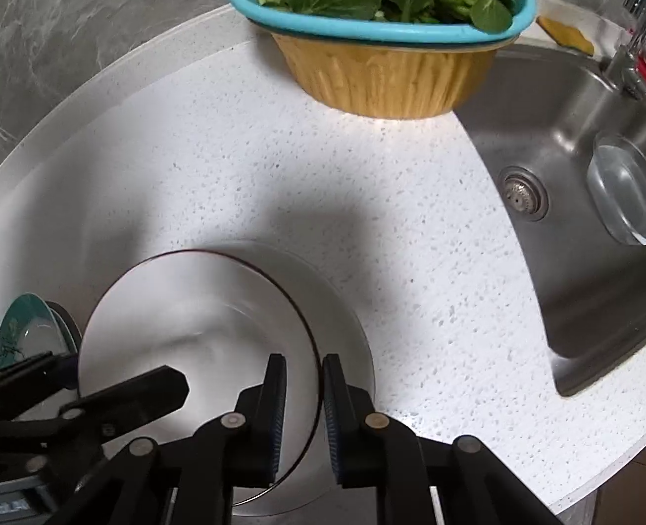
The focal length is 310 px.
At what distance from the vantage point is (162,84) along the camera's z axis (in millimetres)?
321

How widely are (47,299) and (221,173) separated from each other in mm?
271

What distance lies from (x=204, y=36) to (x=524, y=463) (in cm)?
56.0

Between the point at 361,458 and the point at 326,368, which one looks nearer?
the point at 361,458

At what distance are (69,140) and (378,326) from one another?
1.705ft

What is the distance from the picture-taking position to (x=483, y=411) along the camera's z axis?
0.587 feet

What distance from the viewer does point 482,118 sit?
0.46 metres

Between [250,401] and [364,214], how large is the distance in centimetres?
17.3

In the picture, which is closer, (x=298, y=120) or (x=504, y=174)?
(x=298, y=120)

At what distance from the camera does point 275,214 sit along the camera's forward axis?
0.24 meters

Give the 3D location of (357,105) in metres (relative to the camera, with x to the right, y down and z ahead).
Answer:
(0.032, -0.139, 0.243)

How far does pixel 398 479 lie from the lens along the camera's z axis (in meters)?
0.05

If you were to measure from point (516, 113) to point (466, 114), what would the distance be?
0.11 meters

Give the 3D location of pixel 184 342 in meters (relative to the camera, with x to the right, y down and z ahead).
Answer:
(-0.080, 0.045, 0.158)

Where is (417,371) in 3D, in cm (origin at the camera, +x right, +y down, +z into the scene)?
(6.6, 7.4, 19.4)

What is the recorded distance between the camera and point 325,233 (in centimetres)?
23.0

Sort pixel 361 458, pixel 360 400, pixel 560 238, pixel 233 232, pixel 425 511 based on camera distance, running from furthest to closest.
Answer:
pixel 560 238 > pixel 233 232 > pixel 360 400 > pixel 361 458 > pixel 425 511

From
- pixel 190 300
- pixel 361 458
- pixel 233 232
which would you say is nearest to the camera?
pixel 361 458

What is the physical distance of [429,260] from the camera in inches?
8.47

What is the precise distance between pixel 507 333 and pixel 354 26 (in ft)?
0.76

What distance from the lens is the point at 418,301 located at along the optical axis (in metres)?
0.21

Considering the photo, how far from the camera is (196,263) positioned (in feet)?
0.47

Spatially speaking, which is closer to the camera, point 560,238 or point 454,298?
point 454,298
